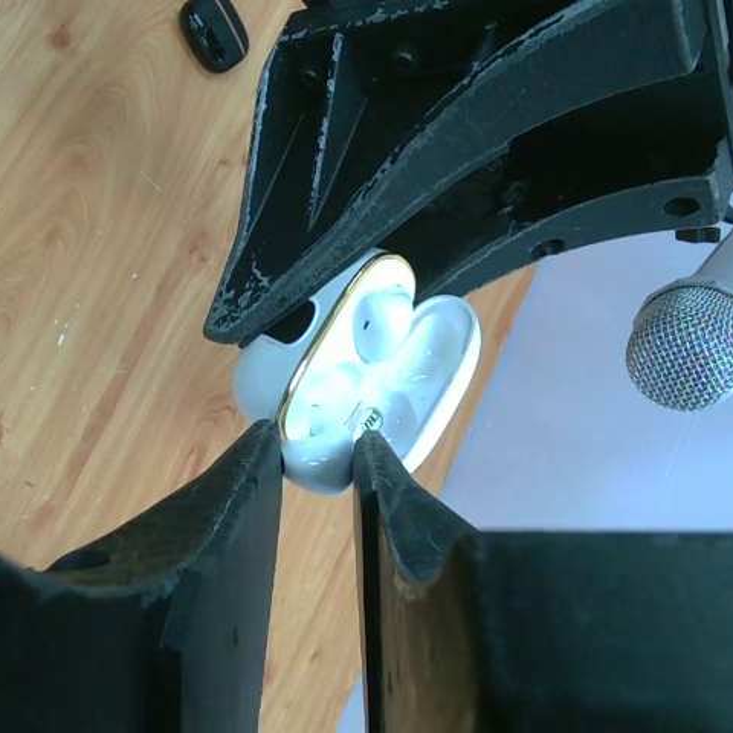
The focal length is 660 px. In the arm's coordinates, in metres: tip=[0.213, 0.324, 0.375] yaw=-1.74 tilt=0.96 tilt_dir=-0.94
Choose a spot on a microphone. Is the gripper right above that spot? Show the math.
Microphone: pixel (697, 344)
Spot straight below the gripper: (315, 441)
Offset right in the picture ~ 0.161 m
Offset up in the picture ~ 0.000 m
Picture right, in the arm's axes = (cos(yaw), sin(yaw)) = (cos(-1.74), sin(-1.74)) = (-0.168, -0.986)
Picture up, in the arm's axes = (-sin(yaw), cos(yaw)) = (0.986, -0.168)
Move = offset right * picture right + offset up * picture up = 0.161 * (-0.168, -0.986) + 0.000 * (0.986, -0.168) = (-0.027, -0.159) m
Target = tip + move = (0.213, 0.324) + (-0.027, -0.159) = (0.186, 0.165) m
Distance to move = sqrt((-0.027)**2 + (-0.159)**2) = 0.161 m
Lined up (within 0.02 m)? 0.161 >= 0.02, so no
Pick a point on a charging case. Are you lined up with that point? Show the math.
Charging case: pixel (332, 396)
Spot straight below the gripper: (315, 441)
Offset right in the picture ~ 0.007 m
Offset up in the picture ~ 0.009 m
Picture right, in the arm's axes = (cos(yaw), sin(yaw)) = (cos(-1.74), sin(-1.74)) = (-0.168, -0.986)
Picture up, in the arm's axes = (-sin(yaw), cos(yaw)) = (0.986, -0.168)
Move = offset right * picture right + offset up * picture up = 0.007 * (-0.168, -0.986) + 0.009 * (0.986, -0.168) = (0.008, -0.008) m
Target = tip + move = (0.213, 0.324) + (0.008, -0.008) = (0.221, 0.316) m
Distance to move = sqrt(0.008**2 + (-0.008)**2) = 0.011 m
Lined up (within 0.02 m)? 0.011 < 0.02, so yes
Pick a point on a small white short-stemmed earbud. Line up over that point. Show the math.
Small white short-stemmed earbud: pixel (387, 312)
Spot straight below the gripper: (315, 441)
Offset right in the picture ~ 0.020 m
Offset up in the picture ~ 0.028 m
Picture right, in the arm's axes = (cos(yaw), sin(yaw)) = (cos(-1.74), sin(-1.74)) = (-0.168, -0.986)
Picture up, in the arm's axes = (-sin(yaw), cos(yaw)) = (0.986, -0.168)
Move = offset right * picture right + offset up * picture up = 0.020 * (-0.168, -0.986) + 0.028 * (0.986, -0.168) = (0.024, -0.024) m
Target = tip + move = (0.213, 0.324) + (0.024, -0.024) = (0.237, 0.300) m
Distance to move = sqrt(0.024**2 + (-0.024)**2) = 0.034 m
Lined up to begin with (within 0.02 m)? 0.034 >= 0.02, so no
